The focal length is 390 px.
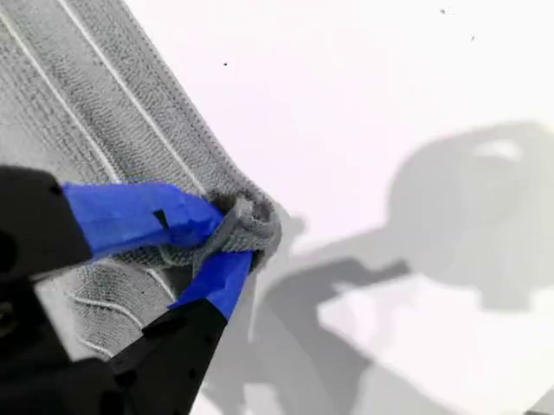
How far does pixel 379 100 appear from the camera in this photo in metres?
0.128

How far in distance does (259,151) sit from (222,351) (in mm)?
87

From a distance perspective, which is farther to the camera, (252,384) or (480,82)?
(252,384)

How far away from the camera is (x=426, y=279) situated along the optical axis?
0.140m

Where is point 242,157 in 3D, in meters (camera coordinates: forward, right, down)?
(0.143, -0.013, -0.018)

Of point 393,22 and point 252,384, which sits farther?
point 252,384

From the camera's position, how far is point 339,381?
15.5cm

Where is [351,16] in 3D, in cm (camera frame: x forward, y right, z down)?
(12.2, 2.2, -5.9)

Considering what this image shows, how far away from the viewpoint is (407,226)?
138mm

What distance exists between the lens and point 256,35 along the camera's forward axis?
0.129 m

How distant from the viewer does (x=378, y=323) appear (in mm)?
148

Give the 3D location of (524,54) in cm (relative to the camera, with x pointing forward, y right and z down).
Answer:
(11.5, 7.2, -4.5)

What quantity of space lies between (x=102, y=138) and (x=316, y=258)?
0.303ft

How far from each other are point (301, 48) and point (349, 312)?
9.7cm

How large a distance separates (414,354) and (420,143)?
7.8 cm

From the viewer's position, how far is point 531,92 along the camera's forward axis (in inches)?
4.63

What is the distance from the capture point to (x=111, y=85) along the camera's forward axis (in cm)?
14.4

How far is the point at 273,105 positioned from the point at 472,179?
0.071m

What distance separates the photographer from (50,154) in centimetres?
15.2

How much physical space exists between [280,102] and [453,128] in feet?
0.189
